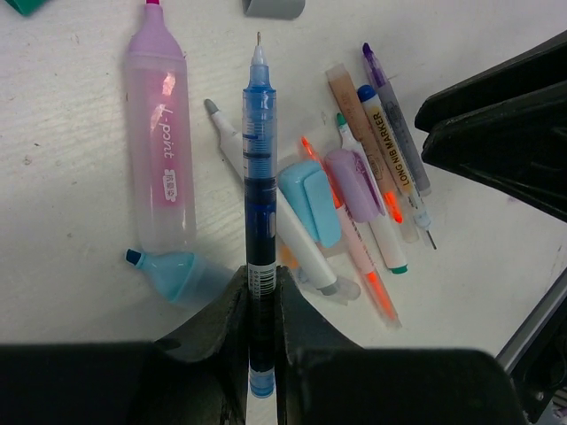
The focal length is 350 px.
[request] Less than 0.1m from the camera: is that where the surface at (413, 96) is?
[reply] no
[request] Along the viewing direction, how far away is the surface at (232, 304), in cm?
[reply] Its depth is about 10.1cm.
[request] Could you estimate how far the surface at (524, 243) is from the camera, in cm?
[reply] Around 33.4cm.
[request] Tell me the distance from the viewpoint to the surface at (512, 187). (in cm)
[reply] It's 11.4cm away.
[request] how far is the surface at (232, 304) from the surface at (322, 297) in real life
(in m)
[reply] It comes to 0.107m.
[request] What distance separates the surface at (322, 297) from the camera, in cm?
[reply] 19.9cm from the camera.
